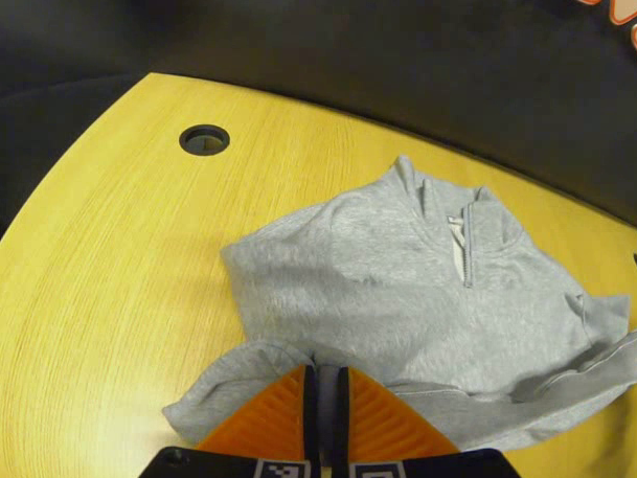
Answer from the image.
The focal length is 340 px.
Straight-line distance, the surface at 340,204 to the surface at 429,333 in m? 0.143 m.
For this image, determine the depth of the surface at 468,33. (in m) 0.271 m.
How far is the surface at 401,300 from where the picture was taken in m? 0.241 m.
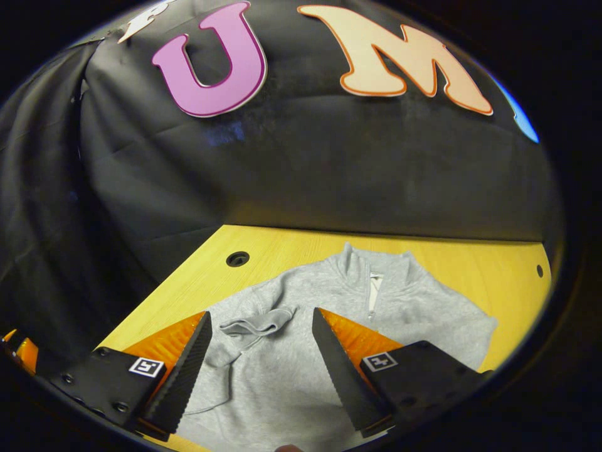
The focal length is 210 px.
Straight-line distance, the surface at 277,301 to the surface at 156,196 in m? 0.473 m.
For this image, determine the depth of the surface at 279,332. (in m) 0.257 m.
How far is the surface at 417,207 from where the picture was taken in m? 0.386 m.
